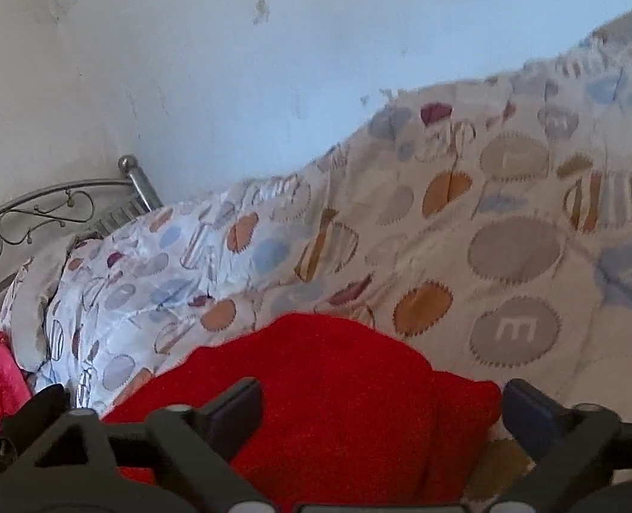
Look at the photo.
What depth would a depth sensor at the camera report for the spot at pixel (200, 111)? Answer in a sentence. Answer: Looking through the camera, the spot at pixel (200, 111) is about 1.65 m away.
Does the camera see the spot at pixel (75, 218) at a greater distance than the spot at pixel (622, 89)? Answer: yes
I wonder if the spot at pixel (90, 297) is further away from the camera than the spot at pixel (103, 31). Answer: no
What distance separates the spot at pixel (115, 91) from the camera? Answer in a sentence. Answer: From the lens, the spot at pixel (115, 91) is about 1.78 m away.
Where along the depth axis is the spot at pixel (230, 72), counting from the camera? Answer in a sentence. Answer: The spot at pixel (230, 72) sits 1.51 m from the camera.
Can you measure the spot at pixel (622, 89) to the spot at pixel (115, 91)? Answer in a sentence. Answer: The spot at pixel (622, 89) and the spot at pixel (115, 91) are 1.96 m apart.
